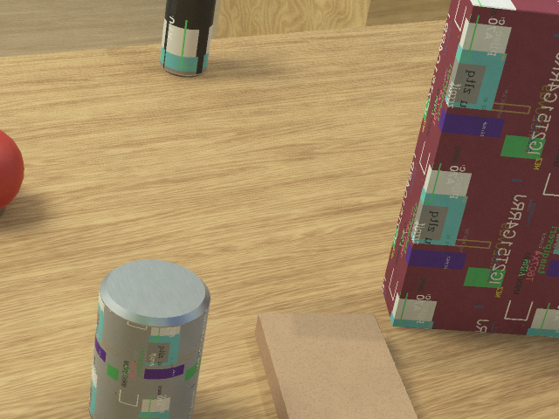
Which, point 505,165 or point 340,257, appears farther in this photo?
point 340,257

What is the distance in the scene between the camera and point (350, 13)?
2132 mm

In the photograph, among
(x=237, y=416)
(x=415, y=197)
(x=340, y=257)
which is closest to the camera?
(x=237, y=416)

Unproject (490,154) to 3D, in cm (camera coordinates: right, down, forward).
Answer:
(16.0, -4.2, 92.2)

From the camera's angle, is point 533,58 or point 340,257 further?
point 340,257

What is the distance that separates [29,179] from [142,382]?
1.200 ft

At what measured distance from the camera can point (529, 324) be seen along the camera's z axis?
3.326ft

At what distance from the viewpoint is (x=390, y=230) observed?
1131 millimetres

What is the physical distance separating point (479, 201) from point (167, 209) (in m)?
0.302

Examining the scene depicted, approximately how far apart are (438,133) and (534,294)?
6.93 inches

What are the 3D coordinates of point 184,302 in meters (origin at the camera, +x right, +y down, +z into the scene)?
(-0.062, 0.061, 0.799)

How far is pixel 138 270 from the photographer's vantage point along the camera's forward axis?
82.2cm

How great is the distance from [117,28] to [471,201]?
7.647ft

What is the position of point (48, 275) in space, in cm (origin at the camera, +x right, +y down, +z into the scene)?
(-18.8, 5.4, 98.9)

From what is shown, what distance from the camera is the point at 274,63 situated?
141.2 cm

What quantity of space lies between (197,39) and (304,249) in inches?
13.45

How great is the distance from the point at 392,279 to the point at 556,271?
0.134 metres

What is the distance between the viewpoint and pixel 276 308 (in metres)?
0.998

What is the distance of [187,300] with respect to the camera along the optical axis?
801 mm

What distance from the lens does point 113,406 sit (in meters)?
0.819

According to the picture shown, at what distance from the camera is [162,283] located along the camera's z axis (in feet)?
2.670

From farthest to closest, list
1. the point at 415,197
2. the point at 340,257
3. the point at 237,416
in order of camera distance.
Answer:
the point at 340,257
the point at 415,197
the point at 237,416
